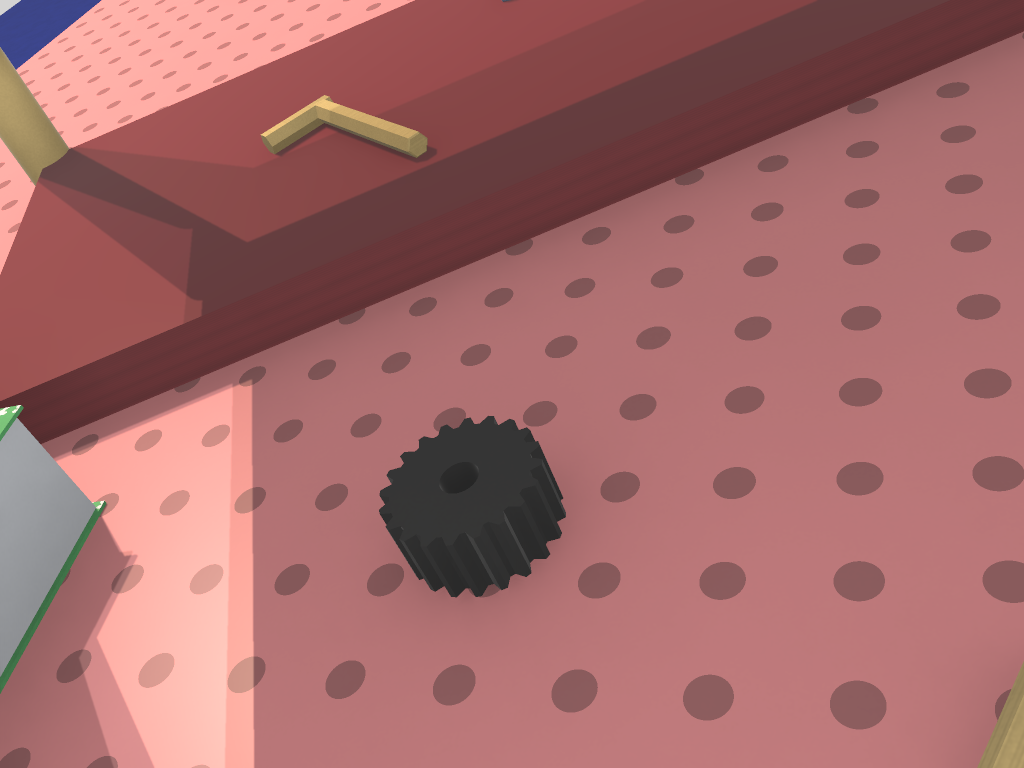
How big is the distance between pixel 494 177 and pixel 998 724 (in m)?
0.189

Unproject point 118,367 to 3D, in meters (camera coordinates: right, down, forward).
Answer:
(-0.108, -0.005, 0.277)

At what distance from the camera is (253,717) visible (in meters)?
0.187

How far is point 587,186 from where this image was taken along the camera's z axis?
0.275 metres

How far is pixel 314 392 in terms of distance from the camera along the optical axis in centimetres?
25.9

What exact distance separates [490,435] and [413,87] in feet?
0.609

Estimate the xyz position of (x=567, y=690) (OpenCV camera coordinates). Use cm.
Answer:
(0.9, 5.1, 16.9)

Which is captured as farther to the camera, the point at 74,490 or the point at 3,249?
the point at 3,249

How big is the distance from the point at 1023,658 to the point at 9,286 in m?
0.312

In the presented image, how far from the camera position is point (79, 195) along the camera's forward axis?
376 mm

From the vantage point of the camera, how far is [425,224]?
27.1cm

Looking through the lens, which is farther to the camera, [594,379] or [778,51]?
[778,51]

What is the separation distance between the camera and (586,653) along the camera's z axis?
173mm

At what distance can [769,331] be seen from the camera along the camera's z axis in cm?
21.9

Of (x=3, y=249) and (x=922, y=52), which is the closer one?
(x=922, y=52)

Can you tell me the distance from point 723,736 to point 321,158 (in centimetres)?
23.3

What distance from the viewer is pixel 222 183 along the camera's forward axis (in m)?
0.338
